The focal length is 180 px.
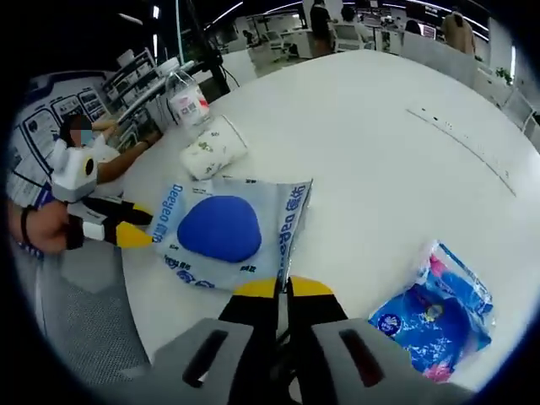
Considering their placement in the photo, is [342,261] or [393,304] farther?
[342,261]

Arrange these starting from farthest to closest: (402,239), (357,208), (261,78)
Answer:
1. (261,78)
2. (357,208)
3. (402,239)

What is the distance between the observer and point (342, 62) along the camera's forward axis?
46.6cm

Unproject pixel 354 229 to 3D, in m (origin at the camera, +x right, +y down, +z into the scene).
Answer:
(0.072, 0.030, 0.155)

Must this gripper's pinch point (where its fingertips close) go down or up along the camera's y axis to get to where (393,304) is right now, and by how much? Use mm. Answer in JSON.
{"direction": "down", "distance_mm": 29}

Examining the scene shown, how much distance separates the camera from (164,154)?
0.346 m

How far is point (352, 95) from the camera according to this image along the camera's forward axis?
0.974 ft

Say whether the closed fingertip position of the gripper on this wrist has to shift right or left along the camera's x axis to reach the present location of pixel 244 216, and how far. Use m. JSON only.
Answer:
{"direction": "left", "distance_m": 0.045}

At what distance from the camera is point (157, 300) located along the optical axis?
6.05 inches

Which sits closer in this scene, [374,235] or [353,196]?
[374,235]

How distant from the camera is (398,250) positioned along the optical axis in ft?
0.430

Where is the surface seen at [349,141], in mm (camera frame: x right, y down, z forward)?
(99, -78, 222)

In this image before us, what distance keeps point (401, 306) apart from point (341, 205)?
0.377 feet

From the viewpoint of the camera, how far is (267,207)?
0.596 ft

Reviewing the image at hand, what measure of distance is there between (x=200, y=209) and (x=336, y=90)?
35.2 cm

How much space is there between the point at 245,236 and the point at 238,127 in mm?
225

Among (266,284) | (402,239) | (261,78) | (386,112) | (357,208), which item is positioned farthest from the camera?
(261,78)

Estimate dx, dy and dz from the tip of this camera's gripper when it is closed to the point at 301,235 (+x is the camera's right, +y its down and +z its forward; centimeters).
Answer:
(1.1, -1.9, 3.8)

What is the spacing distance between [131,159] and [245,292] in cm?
96.5

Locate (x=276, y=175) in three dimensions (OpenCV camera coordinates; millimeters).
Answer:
(-1, -28, 217)

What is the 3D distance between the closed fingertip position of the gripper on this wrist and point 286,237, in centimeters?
3.5

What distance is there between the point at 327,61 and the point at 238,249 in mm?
679

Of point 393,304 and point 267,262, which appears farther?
point 267,262

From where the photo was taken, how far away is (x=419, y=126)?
209 mm

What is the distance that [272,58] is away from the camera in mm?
3343

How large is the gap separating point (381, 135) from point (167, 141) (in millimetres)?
476

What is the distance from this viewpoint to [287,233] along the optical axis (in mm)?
157
